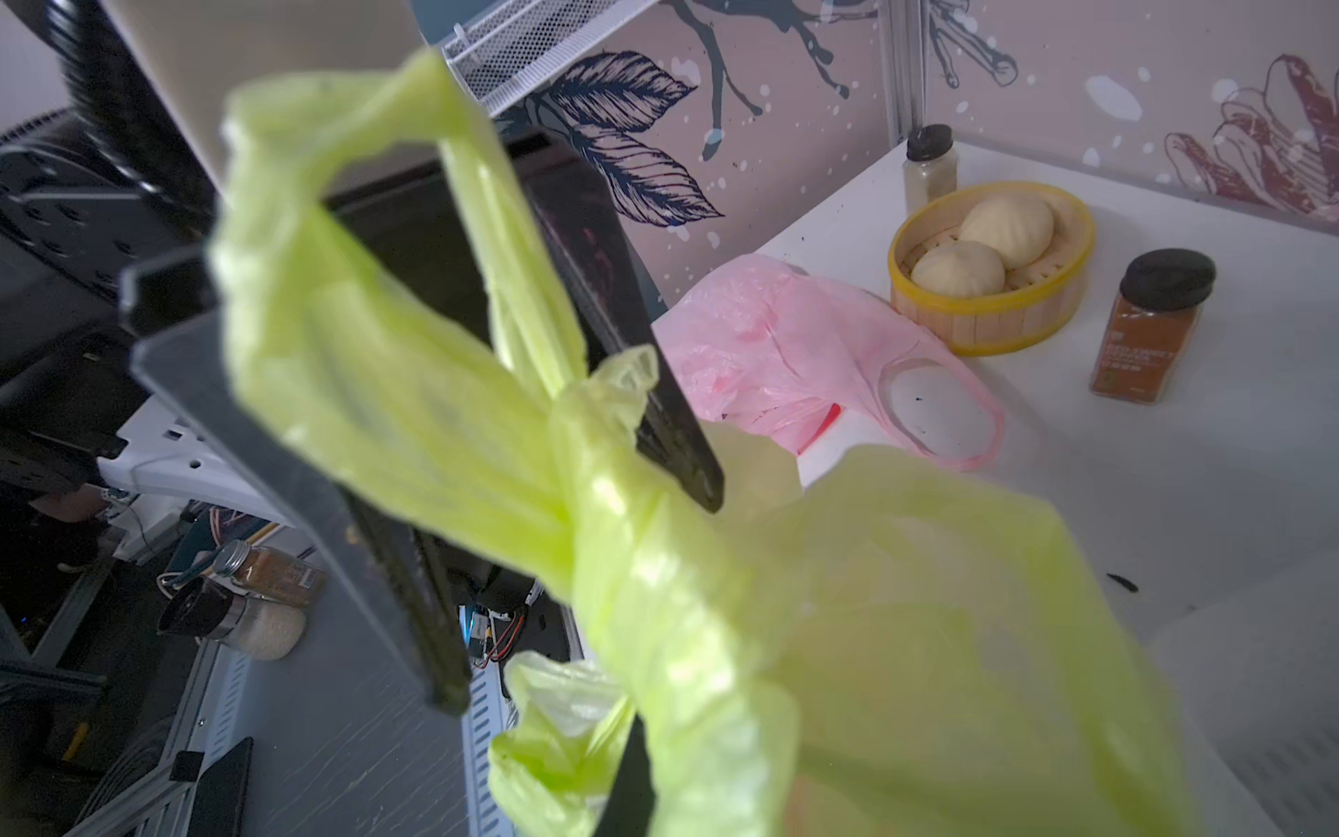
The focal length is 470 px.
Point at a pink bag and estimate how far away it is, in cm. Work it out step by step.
Location: (783, 347)
Endpoints: (805, 448), (860, 288)
Size in the image = sqrt((860 - 805)^2 + (448 - 288)^2) = 169 px
True size: about 18.3 cm
Distance from the camera = focal length * true size / size in the image = 470 * 18.3 / 169 = 50.9 cm
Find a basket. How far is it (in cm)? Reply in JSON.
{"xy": [997, 323], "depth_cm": 41.6}
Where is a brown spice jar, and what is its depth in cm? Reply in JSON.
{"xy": [1169, 277], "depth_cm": 30.6}
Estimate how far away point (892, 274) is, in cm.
46.8
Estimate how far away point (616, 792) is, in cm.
6.5
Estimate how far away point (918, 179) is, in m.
0.510
